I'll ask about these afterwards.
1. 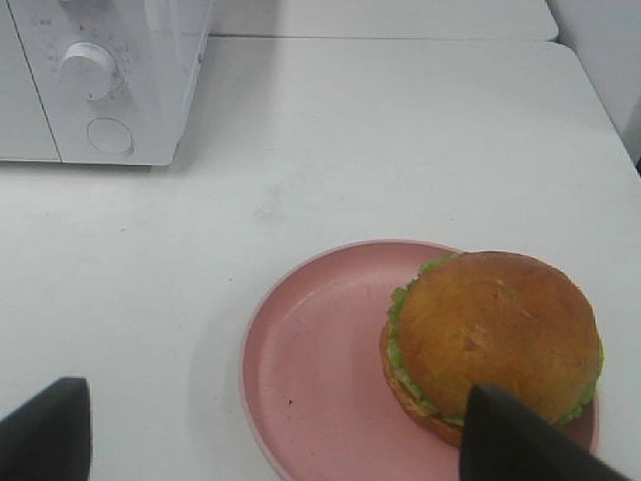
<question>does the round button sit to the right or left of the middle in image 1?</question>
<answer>left</answer>
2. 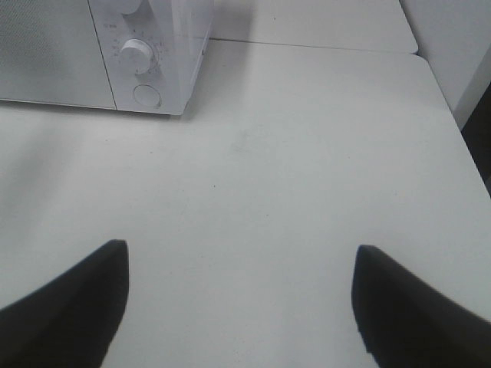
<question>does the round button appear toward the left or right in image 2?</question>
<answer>left</answer>
